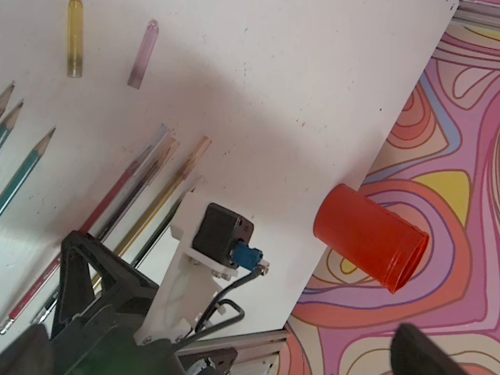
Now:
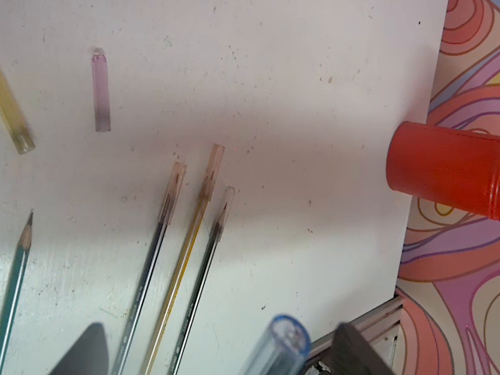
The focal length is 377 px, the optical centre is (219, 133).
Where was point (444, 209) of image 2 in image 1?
[348, 268]
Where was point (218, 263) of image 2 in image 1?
[166, 237]
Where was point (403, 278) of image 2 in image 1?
[295, 315]
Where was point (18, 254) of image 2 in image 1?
[31, 157]
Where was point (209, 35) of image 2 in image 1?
[234, 48]
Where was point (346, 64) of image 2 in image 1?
[319, 117]
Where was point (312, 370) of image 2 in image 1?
[201, 362]
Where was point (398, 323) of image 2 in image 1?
[277, 353]
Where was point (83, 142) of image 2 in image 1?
[114, 89]
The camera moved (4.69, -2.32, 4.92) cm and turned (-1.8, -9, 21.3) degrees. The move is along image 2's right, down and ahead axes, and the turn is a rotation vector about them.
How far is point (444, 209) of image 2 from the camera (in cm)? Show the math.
Same point in image 1: (348, 268)
Lens distortion: small, but non-square pixels can throw off triangulation
Depth by eye ≈ 66.1 cm
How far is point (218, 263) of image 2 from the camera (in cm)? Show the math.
Same point in image 1: (166, 237)
Lens distortion: small, but non-square pixels can throw off triangulation
Depth by eye ≈ 35.3 cm
